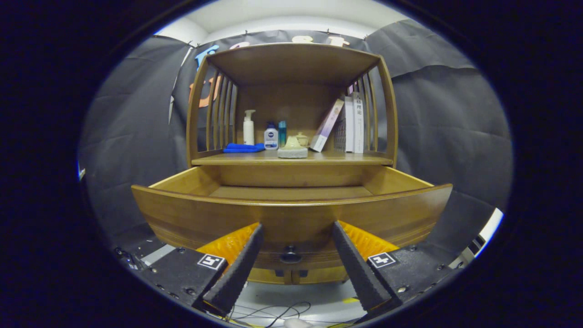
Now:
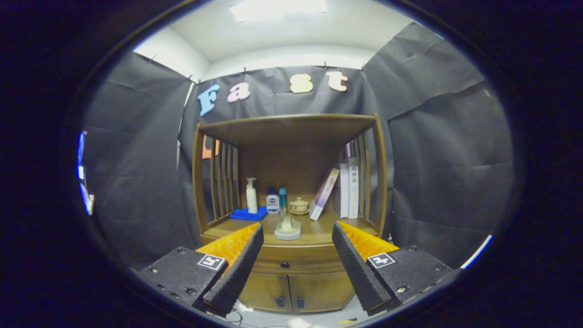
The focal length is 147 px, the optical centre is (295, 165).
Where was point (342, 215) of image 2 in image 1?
[347, 149]
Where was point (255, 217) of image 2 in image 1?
[252, 149]
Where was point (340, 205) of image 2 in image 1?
[345, 138]
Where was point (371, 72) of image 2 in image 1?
[373, 42]
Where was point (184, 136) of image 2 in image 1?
[178, 92]
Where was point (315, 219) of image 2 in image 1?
[318, 151]
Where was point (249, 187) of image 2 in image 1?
[247, 119]
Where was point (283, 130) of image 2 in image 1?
[291, 60]
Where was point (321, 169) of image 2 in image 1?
[324, 107]
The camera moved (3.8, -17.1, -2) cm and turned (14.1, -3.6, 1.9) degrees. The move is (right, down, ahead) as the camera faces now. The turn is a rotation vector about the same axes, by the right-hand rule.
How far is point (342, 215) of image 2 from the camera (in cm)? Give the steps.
Match in image 1: (347, 149)
Lens distortion: too large to triangulate
Estimated depth ≈ 51.4 cm
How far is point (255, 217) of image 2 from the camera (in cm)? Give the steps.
Match in image 1: (252, 149)
Lens distortion: too large to triangulate
Estimated depth ≈ 54.2 cm
